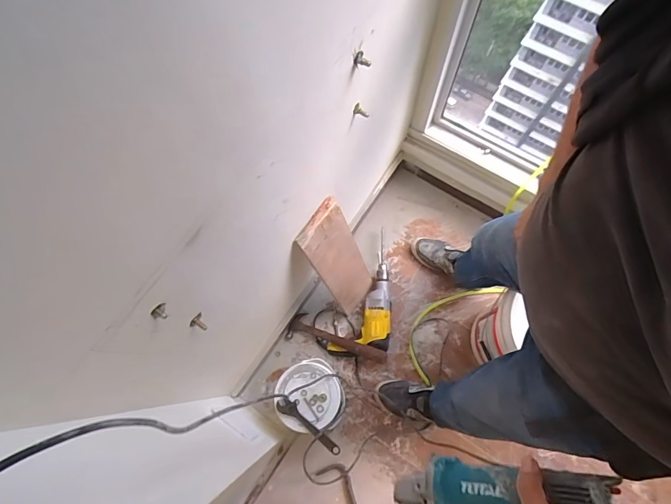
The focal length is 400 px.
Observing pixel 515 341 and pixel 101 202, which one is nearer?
pixel 101 202

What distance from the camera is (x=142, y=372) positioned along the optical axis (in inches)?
23.55

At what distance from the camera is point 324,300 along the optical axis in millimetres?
1282

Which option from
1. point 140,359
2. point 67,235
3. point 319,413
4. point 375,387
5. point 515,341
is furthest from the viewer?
point 375,387

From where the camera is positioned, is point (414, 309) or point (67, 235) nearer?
point (67, 235)

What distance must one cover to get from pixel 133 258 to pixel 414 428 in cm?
97.0

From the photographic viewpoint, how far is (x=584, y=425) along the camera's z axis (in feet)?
1.520

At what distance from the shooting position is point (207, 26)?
1.363ft

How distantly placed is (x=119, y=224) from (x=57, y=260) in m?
0.074

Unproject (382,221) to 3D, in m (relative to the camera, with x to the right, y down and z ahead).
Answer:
(0.162, -0.105, 1.346)

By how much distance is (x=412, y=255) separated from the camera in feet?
4.361

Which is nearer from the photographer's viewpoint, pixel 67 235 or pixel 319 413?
pixel 67 235

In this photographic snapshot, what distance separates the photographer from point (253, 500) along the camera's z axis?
3.686 feet

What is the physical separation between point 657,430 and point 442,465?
28.7 cm

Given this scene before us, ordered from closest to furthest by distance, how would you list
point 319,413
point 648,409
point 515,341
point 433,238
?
point 648,409, point 515,341, point 319,413, point 433,238

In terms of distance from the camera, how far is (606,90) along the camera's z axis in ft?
0.851

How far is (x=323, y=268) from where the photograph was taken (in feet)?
3.349

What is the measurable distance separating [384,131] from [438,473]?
31.83 inches

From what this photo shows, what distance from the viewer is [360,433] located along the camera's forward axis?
116.2 cm

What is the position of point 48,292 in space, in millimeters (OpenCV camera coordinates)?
(-319, 45, 438)

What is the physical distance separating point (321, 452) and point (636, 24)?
1.187 meters

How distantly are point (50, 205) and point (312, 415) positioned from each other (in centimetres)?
78.7

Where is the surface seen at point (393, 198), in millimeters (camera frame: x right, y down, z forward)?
(201, -184, 1369)
